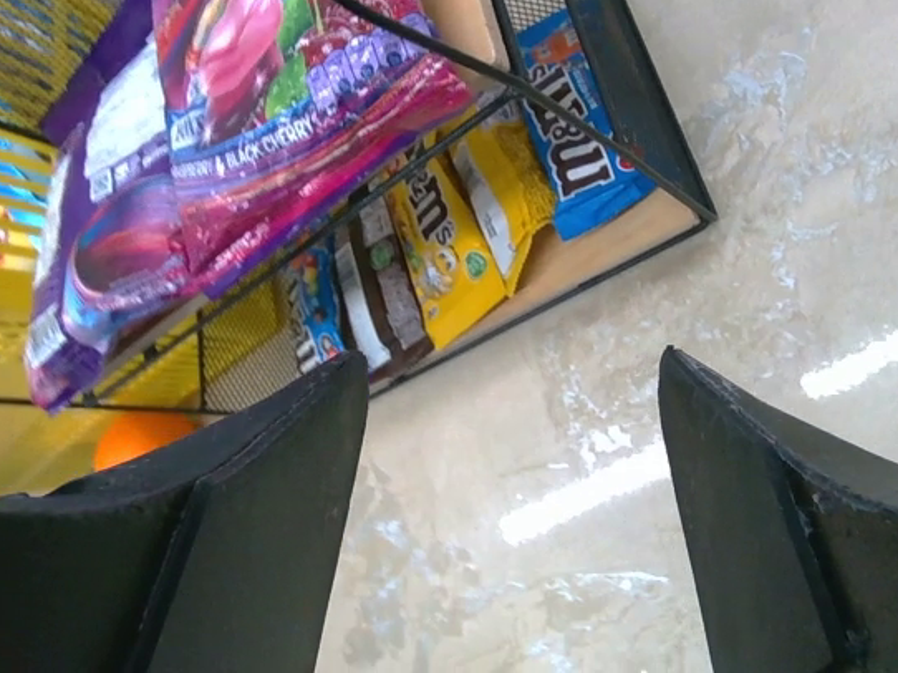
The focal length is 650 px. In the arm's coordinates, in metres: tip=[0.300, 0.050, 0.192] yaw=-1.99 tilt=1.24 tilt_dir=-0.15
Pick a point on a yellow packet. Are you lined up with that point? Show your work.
Yellow packet: at (459, 287)
Where the gripper would land, going straight down: (759, 413)
Gap right in the image ~ -0.152 m
Gap up in the image ~ 0.075 m
Image right, in the arm's axes = (cos(yaw), sin(yaw)) = (cos(-1.99), sin(-1.99)) = (-0.407, -0.913)
Image up, in the arm's axes = (-sin(yaw), cos(yaw)) = (0.913, -0.407)
Move = gap right * image right + gap up * image up = -0.152 * (-0.407, -0.913) + 0.075 * (0.913, -0.407) = (0.130, 0.108) m
Goal = tip + move = (0.300, 0.050) + (0.130, 0.108) = (0.430, 0.158) m
Length of the move = sqrt(0.130**2 + 0.108**2) = 0.169 m
Lined up (within 0.02 m)? 0.169 >= 0.02, so no
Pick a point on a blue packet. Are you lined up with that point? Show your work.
Blue packet: at (308, 274)
Where the gripper would land, going straight down: (759, 413)
Gap right in the image ~ -0.270 m
Gap up in the image ~ 0.100 m
Image right, in the arm's axes = (cos(yaw), sin(yaw)) = (cos(-1.99), sin(-1.99)) = (-0.407, -0.913)
Image up, in the arm's axes = (-sin(yaw), cos(yaw)) = (0.913, -0.407)
Move = gap right * image right + gap up * image up = -0.270 * (-0.407, -0.913) + 0.100 * (0.913, -0.407) = (0.201, 0.206) m
Goal = tip + move = (0.300, 0.050) + (0.201, 0.206) = (0.501, 0.256) m
Length of the move = sqrt(0.201**2 + 0.206**2) = 0.288 m
Lined up (within 0.02 m)? 0.288 >= 0.02, so no
